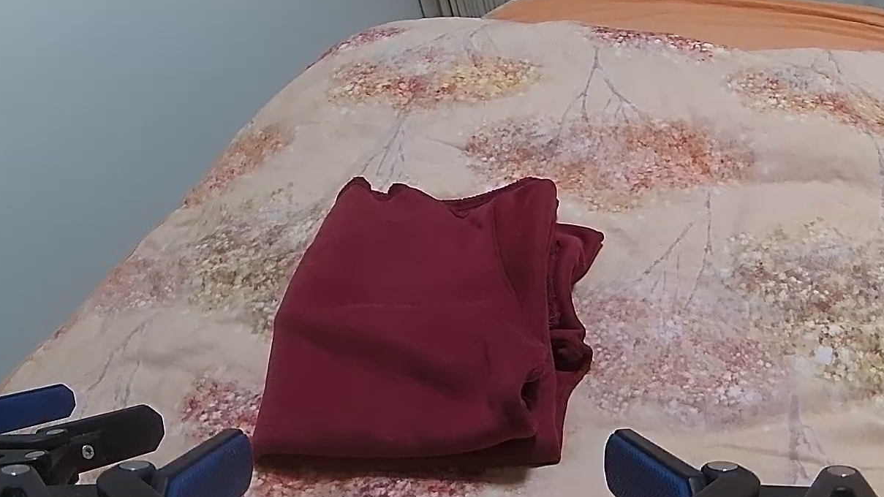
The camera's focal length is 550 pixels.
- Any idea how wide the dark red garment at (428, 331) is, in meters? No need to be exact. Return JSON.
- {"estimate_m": 0.21}
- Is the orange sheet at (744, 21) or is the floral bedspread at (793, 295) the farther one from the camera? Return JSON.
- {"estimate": "orange sheet"}
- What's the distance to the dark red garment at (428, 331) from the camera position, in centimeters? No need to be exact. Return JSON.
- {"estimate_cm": 34}
